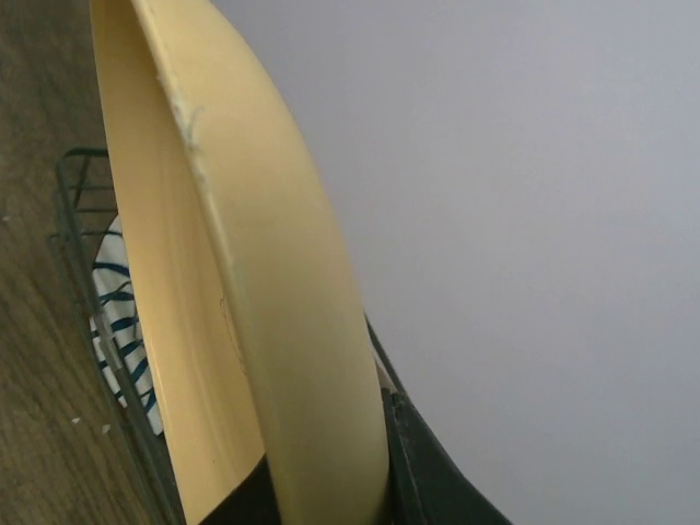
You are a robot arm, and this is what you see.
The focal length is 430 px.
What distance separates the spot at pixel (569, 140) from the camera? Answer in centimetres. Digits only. 44
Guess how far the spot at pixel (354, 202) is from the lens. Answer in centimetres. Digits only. 59
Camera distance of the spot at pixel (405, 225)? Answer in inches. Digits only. 22
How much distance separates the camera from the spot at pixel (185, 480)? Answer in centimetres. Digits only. 17
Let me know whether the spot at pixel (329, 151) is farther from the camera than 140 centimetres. nope
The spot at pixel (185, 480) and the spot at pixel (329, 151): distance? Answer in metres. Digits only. 0.49
